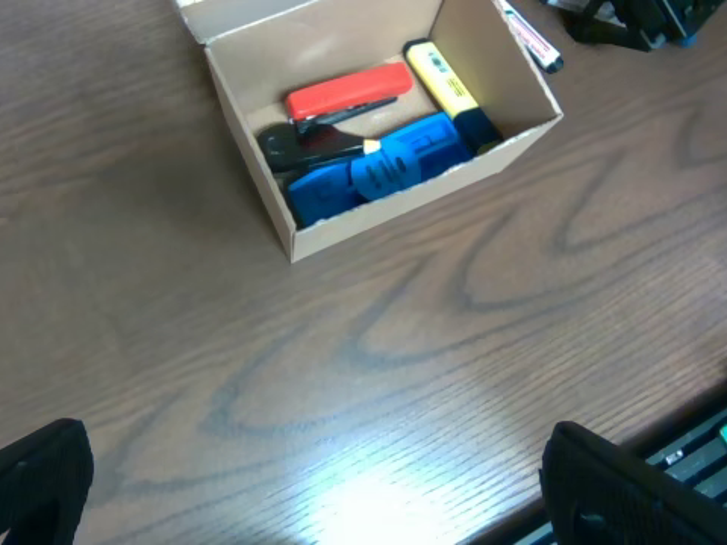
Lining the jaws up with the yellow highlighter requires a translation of 93 millimetres right and 51 millimetres up.
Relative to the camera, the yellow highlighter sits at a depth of 397 millimetres.
